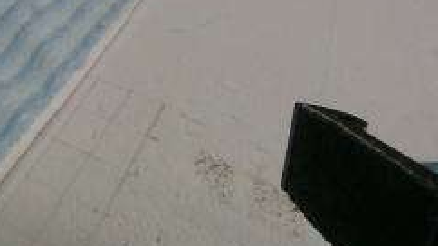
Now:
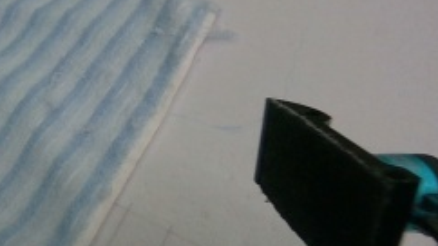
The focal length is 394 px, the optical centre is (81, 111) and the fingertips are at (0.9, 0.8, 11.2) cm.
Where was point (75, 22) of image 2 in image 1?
out of view
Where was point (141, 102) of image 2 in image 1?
[108, 11]
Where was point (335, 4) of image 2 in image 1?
out of view
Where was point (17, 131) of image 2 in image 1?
[7, 26]
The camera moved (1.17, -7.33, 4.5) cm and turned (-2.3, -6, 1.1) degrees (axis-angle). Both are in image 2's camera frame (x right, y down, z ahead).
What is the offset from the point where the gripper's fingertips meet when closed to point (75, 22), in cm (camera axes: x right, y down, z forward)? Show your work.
In image 1: out of view, so can't triangulate
Depth by eye ~ 25.7 cm
Right of the camera = (x - centre x) * depth / focal length = (75 - 81) * 25.7 / 394 = -0.4 cm
Down from the camera = (y - centre y) * depth / focal length = (22 - 111) * 25.7 / 394 = -5.8 cm
Offset = (right, down, depth) - fingertips = (-0.4, -5.8, 25.7) - (0.9, 0.8, 11.2) = (-1.3, -6.6, 14.5) cm
Would closing now pinch that exact spot? no
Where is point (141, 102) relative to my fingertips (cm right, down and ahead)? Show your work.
In image 1: (108, 11)
Lens distortion: small
With the camera's turn undone = (108, 11) rotated by (2.3, 6, -1.1) degrees = (148, -8)
Shift in y = -8 - 102 = -110 px
Pixels from centre = -8 - 111 = -119 px
Depth = (focal length * move down - pixels from centre * move ahead) / shift = (394 * (-7.33) - (-119) * 4.5) / (-110) = (-2888.02 - (-535.5)) / (-110) = -2352.52 / (-110) = 21.4 cm
Right of the camera = (x - centre x) * depth / focal length = (141 - 81) * 21.4 / 394 = 3.3 cm
Down from the camera = (y - centre y) * depth / focal length = (102 - 111) * 21.4 / 394 = -0.5 cm
Offset = (right, down, depth) - fingertips = (3.3, -0.5, 21.4) - (0.9, 0.8, 11.2) = (2.4, -1.3, 10.2) cm
Would closing now pinch that exact spot? no
